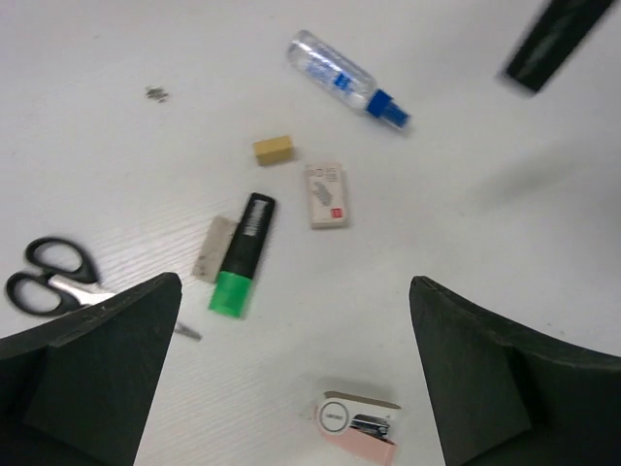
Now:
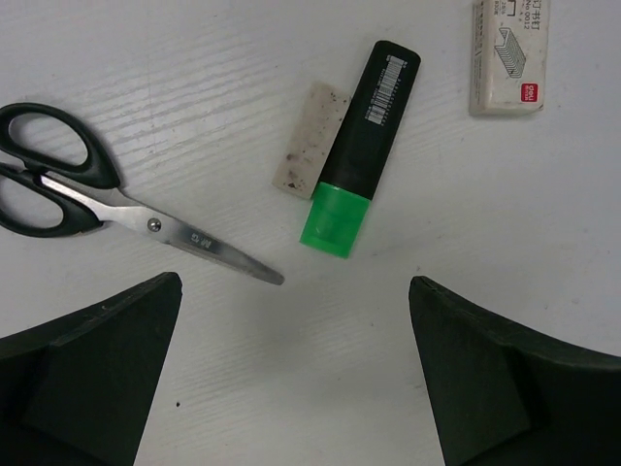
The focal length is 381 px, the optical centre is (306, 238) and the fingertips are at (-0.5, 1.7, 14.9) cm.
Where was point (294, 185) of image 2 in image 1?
[203, 274]
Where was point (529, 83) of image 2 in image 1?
[335, 208]
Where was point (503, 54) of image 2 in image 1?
[317, 195]
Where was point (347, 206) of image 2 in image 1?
[237, 284]
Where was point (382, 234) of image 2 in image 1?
[264, 303]
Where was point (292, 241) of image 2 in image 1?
[204, 309]
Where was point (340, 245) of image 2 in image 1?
[233, 308]
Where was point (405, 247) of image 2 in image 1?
[279, 311]
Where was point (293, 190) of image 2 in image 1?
[203, 277]
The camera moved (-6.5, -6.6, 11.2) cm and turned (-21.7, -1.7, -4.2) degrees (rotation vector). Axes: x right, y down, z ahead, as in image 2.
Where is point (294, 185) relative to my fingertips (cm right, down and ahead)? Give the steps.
Same point in image 1: (203, 274)
Lens distortion: small
Corrected for the turn = (203, 274) rotated by (21.7, 1.7, 4.2) degrees = (214, 119)
Disparity in x = 214 - 294 = -80 px
Pixels from centre = 214 - 306 = -92 px
Depth = (focal length × move right - pixels from centre × move ahead) / disparity = (381 × (-6.5) - (-92) × 11.2) / (-80) = (-2476.5 - (-1030.4)) / (-80) = -1446.1 / (-80) = 18.1 cm
Right of the camera = (x - centre x) × depth / focal length = (294 - 306) × 18.1 / 381 = -0.6 cm
Down from the camera = (y - centre y) × depth / focal length = (185 - 238) × 18.1 / 381 = -2.5 cm
From the fingertips = (right, down, depth) - fingertips = (-0.6, -2.5, 18.1) - (-0.5, 1.7, 14.9) = (-0.1, -4.2, 3.2) cm
Would closing now pinch that exact spot? no
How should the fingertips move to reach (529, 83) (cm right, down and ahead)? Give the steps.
Same point in image 1: (335, 208)
Lens distortion: small
Corrected for the turn = (335, 208) rotated by (21.7, 1.7, 4.2) degrees = (358, 53)
Disparity in x = 358 - 529 = -171 px
Pixels from centre = 358 - 306 = 52 px
Depth = (focal length × move right - pixels from centre × move ahead) / disparity = (381 × (-6.5) - 52 × 11.2) / (-171) = (-2476.5 - 582.4) / (-171) = -3058.9 / (-171) = 17.9 cm
Right of the camera ≈ 10.6 cm
Down from the camera ≈ -7.4 cm
From the fingertips = (right, down, depth) - fingertips = (10.6, -7.4, 17.9) - (-0.5, 1.7, 14.9) = (11.1, -9.1, 3.0) cm
Would closing now pinch that exact spot? no
